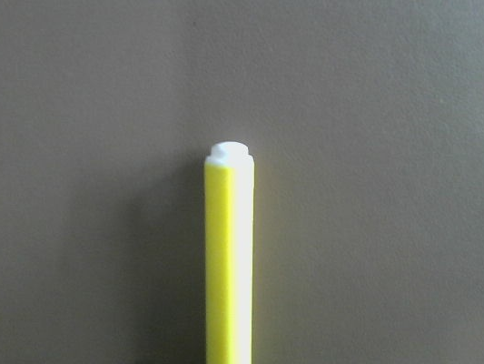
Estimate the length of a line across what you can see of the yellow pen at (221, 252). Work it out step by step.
Real size ≈ 1.5 cm
Endpoints: (205, 252), (251, 252)
Size in pixels = 251 − 205 = 46 px
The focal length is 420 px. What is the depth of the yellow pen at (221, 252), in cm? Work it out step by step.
Depth = focal length × real size ÷ size in pixels = 420 × 1.5 ÷ 46 = 13.7 cm
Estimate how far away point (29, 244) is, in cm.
14.6
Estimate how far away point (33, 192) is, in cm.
14.4
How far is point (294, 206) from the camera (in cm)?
14.8
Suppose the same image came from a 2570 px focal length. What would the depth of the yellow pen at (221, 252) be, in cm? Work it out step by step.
Depth = focal length × real size ÷ size in pixels = 2570 × 1.5 ÷ 46 = 83.8 cm
